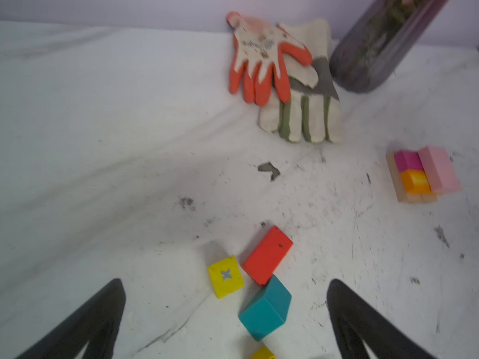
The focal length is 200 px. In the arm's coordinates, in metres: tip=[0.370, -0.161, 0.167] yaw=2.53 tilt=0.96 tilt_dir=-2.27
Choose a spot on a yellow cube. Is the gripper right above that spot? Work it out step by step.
Yellow cube: at (225, 277)
Going straight down, the gripper lands at: (208, 293)
Offset right in the picture: about 0.015 m
Offset up in the picture: about 0.014 m
Picture right, in the arm's axes = (cos(yaw), sin(yaw)) = (cos(2.53), sin(2.53)) = (-0.819, 0.574)
Picture up, in the arm's axes = (-sin(yaw), cos(yaw)) = (-0.574, -0.819)
Move = offset right * picture right + offset up * picture up = 0.015 * (-0.819, 0.574) + 0.014 * (-0.574, -0.819) = (-0.020, -0.003) m
New position = tip + move = (0.370, -0.161) + (-0.020, -0.003) = (0.350, -0.164) m
Distance to move = sqrt((-0.020)^2 + (-0.003)^2) = 0.02022 m
Lined up (within 0.02 m)? 0.02022 >= 0.02, so no
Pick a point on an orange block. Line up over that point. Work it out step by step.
Orange block: at (260, 266)
Going straight down, the gripper lands at: (208, 293)
Offset right in the picture: about 0.055 m
Offset up in the picture: about 0.025 m
Picture right, in the arm's axes = (cos(yaw), sin(yaw)) = (cos(2.53), sin(2.53)) = (-0.819, 0.574)
Picture up, in the arm's axes = (-sin(yaw), cos(yaw)) = (-0.574, -0.819)
Move = offset right * picture right + offset up * picture up = 0.055 * (-0.819, 0.574) + 0.025 * (-0.574, -0.819) = (-0.059, 0.011) m
New position = tip + move = (0.370, -0.161) + (-0.059, 0.011) = (0.311, -0.150) m
Distance to move = sqrt((-0.059)^2 + 0.011^2) = 0.060 m
Lined up to begin with (within 0.02 m)? 0.060 >= 0.02, so no
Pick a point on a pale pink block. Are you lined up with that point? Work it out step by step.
Pale pink block: at (443, 181)
Going straight down, the gripper lands at: (208, 293)
Offset right in the picture: about 0.298 m
Offset up in the picture: about 0.119 m
Picture right, in the arm's axes = (cos(yaw), sin(yaw)) = (cos(2.53), sin(2.53)) = (-0.819, 0.574)
Picture up, in the arm's axes = (-sin(yaw), cos(yaw)) = (-0.574, -0.819)
Move = offset right * picture right + offset up * picture up = 0.298 * (-0.819, 0.574) + 0.119 * (-0.574, -0.819) = (-0.312, 0.074) m
New position = tip + move = (0.370, -0.161) + (-0.312, 0.074) = (0.058, -0.087) m
Distance to move = sqrt((-0.312)^2 + 0.074^2) = 0.321 m
Lined up (within 0.02 m)? 0.321 >= 0.02, so no
